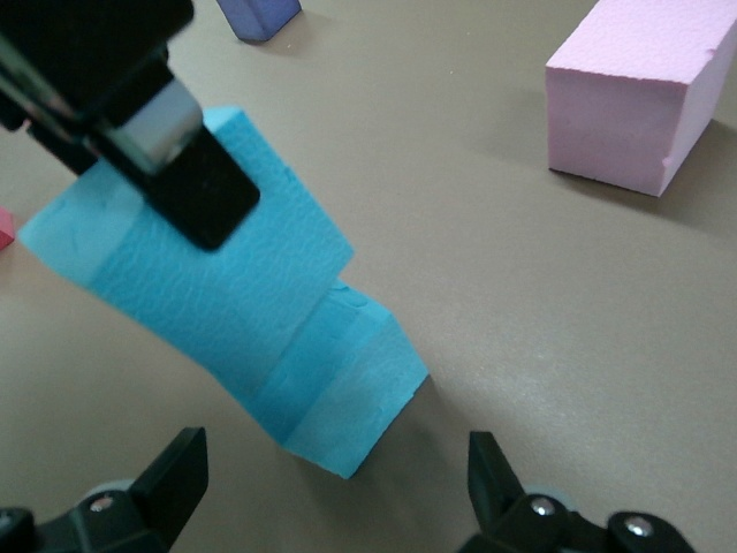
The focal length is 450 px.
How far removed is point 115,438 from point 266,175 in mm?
218

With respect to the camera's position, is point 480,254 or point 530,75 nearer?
point 480,254

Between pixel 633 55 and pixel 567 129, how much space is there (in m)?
0.04

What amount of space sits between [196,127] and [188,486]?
4.11 inches

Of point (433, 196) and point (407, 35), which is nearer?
point (433, 196)

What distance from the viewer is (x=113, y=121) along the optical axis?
0.09 metres

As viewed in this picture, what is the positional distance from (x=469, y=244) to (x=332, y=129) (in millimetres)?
167

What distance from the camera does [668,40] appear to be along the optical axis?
18.4 centimetres

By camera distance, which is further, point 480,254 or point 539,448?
point 480,254

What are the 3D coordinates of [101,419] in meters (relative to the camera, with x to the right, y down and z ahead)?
(-0.163, 0.085, 0.266)

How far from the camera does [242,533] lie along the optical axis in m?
0.20

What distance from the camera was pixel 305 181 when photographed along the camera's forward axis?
0.33 meters

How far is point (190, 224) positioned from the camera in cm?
10.4

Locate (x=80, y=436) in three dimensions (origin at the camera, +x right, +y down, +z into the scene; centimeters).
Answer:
(-17.5, 9.5, 26.5)

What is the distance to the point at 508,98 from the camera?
0.983 ft

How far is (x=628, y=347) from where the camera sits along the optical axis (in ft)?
0.61

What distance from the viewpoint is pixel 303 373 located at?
162 mm

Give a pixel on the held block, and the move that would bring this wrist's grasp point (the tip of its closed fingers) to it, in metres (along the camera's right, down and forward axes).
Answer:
(197, 271), offset (-0.033, -0.062, -0.051)
